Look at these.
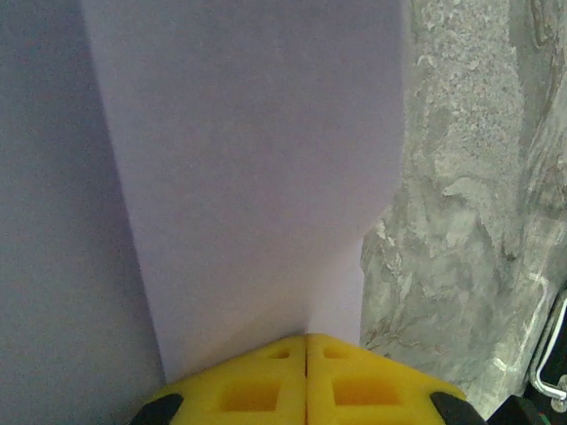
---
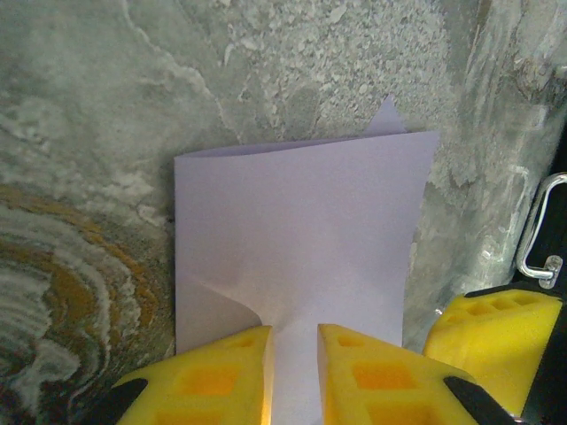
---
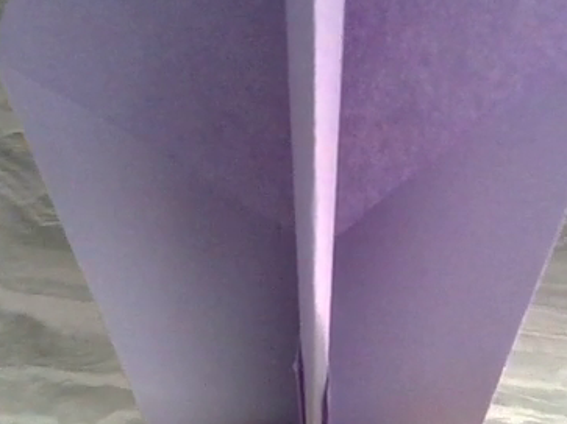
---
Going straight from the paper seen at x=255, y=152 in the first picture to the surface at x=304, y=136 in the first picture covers 0.5 inches.
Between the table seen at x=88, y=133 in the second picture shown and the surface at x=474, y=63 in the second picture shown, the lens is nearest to the table seen at x=88, y=133 in the second picture shown.
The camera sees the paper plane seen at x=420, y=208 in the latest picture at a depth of 2.6 inches.
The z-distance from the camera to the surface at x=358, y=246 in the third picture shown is 2.7 inches.
